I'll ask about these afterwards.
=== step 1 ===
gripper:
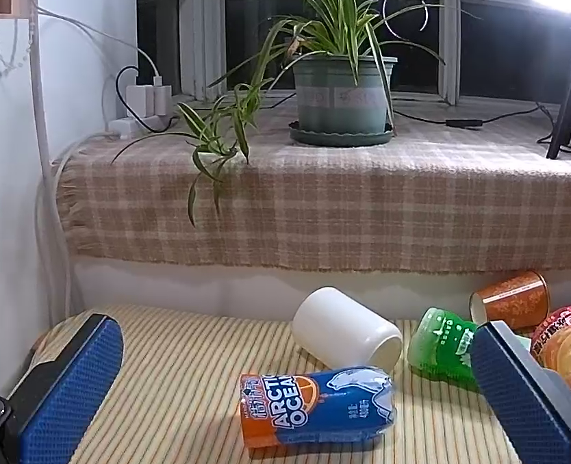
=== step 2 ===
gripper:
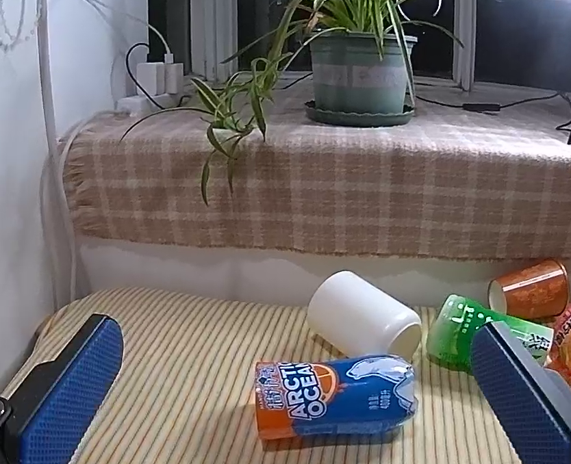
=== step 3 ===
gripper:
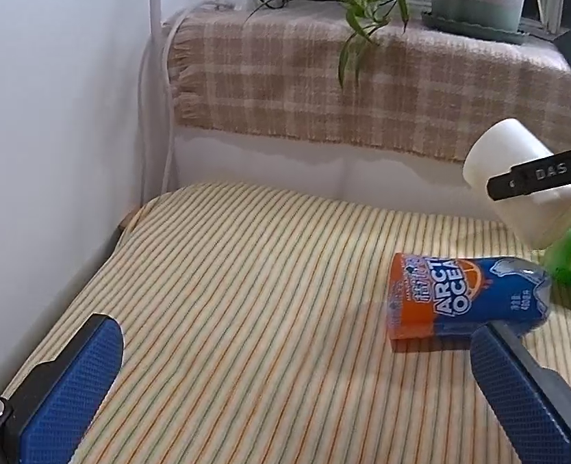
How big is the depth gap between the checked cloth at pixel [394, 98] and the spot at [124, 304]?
Roughly 3.4 inches

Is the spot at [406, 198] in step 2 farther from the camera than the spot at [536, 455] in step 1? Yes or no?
Yes

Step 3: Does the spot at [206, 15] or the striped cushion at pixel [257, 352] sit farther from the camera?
The spot at [206, 15]

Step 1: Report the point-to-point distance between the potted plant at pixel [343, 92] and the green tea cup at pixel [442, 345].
Roughly 12.4 inches

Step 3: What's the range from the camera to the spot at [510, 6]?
Roughly 15.8 inches

